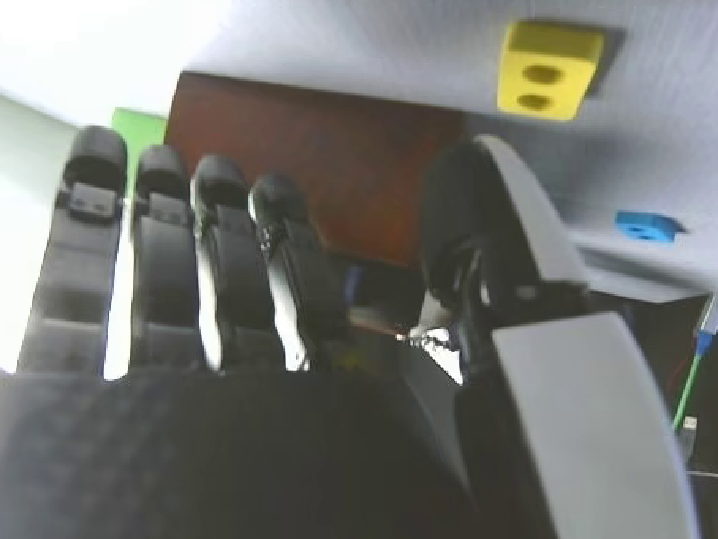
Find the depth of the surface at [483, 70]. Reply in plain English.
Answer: Looks like 16.5 cm.
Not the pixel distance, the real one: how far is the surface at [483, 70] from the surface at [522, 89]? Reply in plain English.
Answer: Looks like 1.9 cm.
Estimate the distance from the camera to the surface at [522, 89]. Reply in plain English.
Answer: Estimated at 15.3 cm.
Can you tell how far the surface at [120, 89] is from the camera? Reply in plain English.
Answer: Roughly 27.8 cm from the viewpoint.
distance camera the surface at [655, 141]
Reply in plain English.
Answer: That's 19.0 cm.
